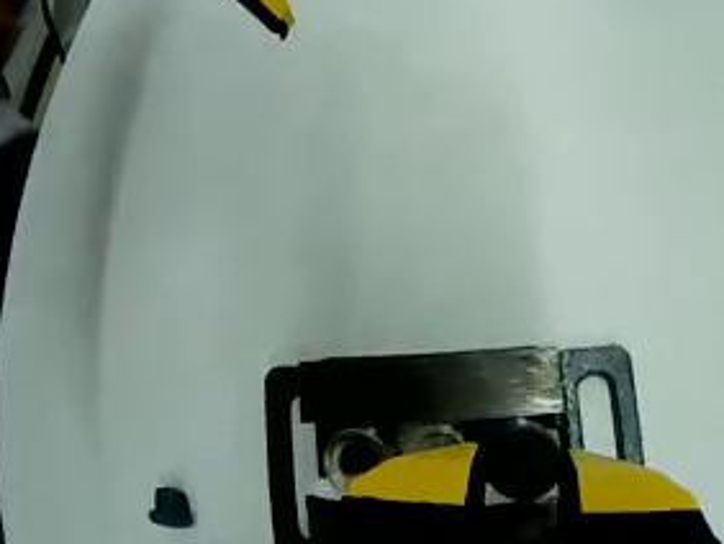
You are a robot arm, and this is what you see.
Is a dark rubber stopper in the frame? Reply YES or NO.
YES

Depth reading at the surface at <501, 198>? A rough figure will do.
roughly 213mm

